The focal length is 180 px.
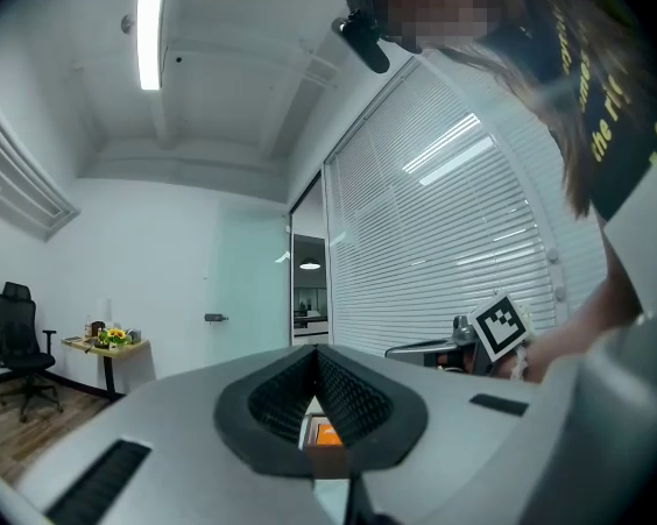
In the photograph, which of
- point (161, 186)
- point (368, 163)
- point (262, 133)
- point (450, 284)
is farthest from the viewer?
point (262, 133)

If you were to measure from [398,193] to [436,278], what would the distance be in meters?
0.443

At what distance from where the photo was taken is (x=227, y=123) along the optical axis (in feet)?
6.053

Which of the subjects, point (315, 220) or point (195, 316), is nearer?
point (195, 316)

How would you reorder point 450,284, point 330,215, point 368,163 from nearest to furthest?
point 450,284 → point 368,163 → point 330,215

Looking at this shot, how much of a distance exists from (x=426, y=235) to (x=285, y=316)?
5.494 ft

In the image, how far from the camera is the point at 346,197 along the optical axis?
119.0 cm

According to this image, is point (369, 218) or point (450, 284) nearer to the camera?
point (450, 284)

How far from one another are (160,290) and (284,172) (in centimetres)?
232.2

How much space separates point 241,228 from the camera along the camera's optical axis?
6.272 ft

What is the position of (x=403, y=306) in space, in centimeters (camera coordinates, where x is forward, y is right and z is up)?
(72.8, 32.8, -19.2)

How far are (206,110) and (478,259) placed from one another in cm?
305.6

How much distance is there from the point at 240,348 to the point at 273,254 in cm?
111.9

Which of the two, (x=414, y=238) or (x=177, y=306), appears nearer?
(x=414, y=238)

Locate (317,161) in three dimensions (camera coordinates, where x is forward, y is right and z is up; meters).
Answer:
(1.584, -0.098, 1.002)

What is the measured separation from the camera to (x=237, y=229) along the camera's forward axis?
188.0 cm

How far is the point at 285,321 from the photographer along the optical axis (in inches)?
74.10

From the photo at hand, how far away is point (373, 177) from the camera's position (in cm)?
97.0

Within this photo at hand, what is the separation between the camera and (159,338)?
4.015ft

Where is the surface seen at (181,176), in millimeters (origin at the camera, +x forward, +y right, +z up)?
(1708, -1909, 1137)

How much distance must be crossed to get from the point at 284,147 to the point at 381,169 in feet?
7.409

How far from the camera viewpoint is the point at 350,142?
1202 mm

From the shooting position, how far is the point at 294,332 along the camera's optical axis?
6.555ft
